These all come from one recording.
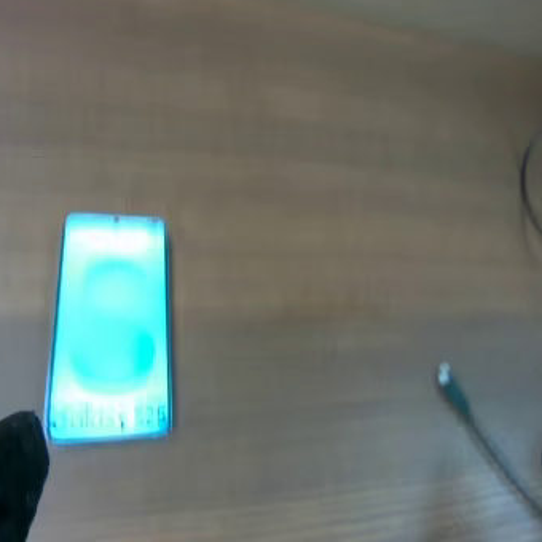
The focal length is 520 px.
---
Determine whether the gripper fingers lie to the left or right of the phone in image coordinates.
right
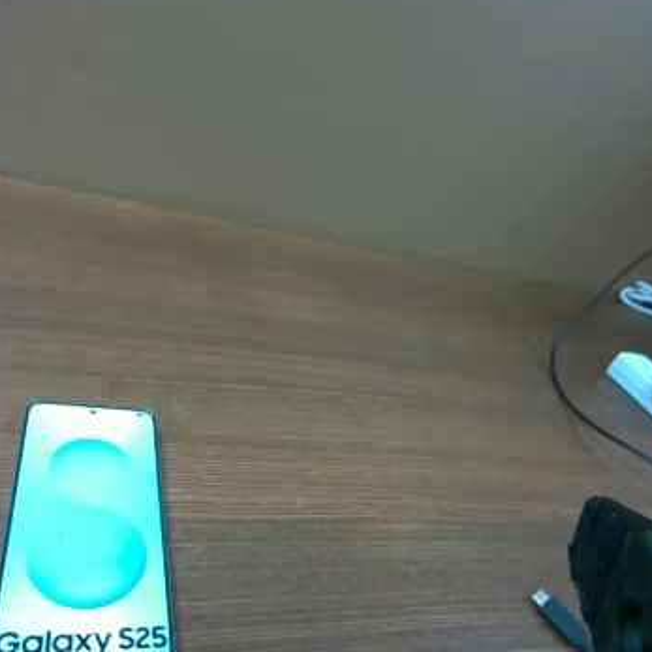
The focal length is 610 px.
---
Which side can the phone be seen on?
left
